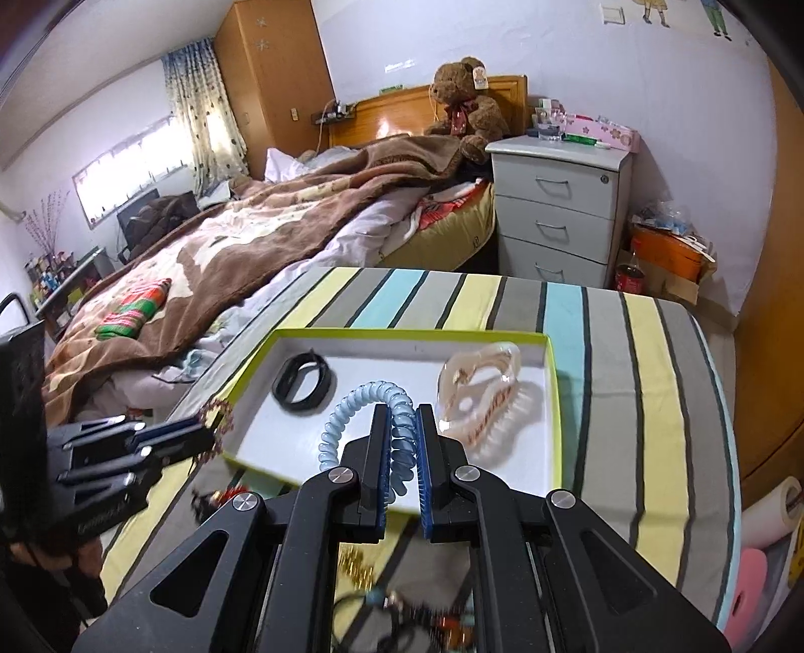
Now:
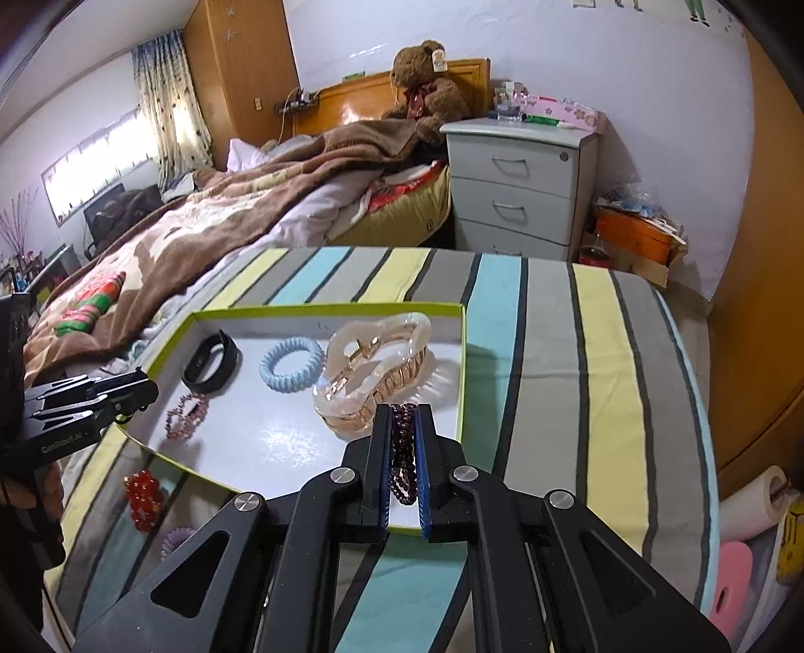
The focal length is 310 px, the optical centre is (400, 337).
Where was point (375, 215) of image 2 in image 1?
[425, 232]
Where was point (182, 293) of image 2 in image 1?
[240, 304]
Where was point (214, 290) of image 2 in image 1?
[286, 307]
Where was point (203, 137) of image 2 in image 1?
[238, 146]
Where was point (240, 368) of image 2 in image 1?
[336, 388]
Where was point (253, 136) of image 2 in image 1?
[290, 146]
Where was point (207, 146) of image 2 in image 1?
[243, 155]
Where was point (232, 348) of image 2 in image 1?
[326, 368]
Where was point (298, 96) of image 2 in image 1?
[334, 107]
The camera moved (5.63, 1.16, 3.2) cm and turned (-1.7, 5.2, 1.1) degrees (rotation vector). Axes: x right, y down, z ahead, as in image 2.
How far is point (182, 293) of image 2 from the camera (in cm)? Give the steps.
Same point in image 1: (240, 304)
Lens distortion: too large to triangulate
Depth by eye ≈ 50.1 cm
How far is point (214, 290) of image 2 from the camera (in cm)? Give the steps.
Same point in image 1: (286, 307)
Lens distortion: too large to triangulate
Depth by eye ≈ 36.6 cm
